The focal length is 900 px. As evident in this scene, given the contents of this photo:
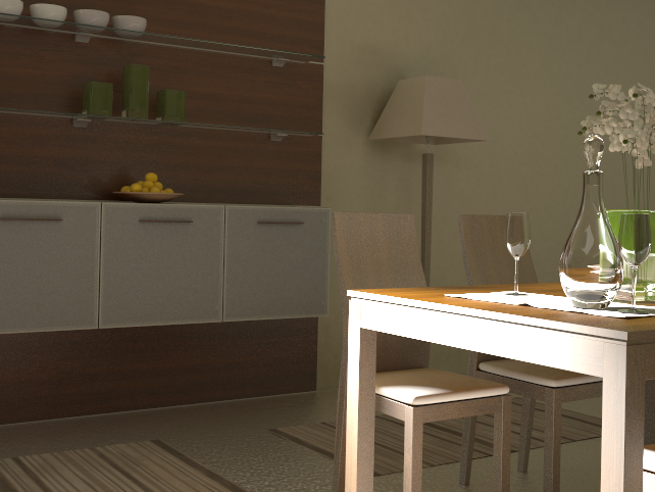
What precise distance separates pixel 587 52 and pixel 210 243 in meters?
3.36

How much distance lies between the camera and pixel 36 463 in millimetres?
3602

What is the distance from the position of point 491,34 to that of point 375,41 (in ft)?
3.06

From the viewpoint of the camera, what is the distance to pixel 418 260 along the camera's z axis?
3.27 meters

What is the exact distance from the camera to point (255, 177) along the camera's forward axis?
4.88 m

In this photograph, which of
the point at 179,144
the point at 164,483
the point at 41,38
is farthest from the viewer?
the point at 179,144

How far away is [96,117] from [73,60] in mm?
357

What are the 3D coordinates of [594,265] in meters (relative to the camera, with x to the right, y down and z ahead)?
(0.64, 0.05, 2.15)

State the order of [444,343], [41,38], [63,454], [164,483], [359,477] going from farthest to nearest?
1. [41,38]
2. [63,454]
3. [164,483]
4. [359,477]
5. [444,343]

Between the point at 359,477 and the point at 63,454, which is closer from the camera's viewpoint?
the point at 359,477

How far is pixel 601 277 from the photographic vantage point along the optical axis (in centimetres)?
215

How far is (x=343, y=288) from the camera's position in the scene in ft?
10.1

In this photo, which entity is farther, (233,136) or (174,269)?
(233,136)

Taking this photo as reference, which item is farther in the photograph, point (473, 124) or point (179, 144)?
point (473, 124)

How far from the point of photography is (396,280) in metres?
3.19

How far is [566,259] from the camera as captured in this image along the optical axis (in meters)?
2.19

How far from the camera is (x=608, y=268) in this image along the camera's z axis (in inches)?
84.8

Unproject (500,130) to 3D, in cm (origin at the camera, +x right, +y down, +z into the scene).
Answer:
(113, -76, 589)

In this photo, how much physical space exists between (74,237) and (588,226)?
2.53 metres

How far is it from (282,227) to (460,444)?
139 cm

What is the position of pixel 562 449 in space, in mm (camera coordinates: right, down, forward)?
(1028, 888, 3986)

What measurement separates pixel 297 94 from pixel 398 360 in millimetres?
2249

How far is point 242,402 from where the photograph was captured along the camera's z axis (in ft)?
15.8
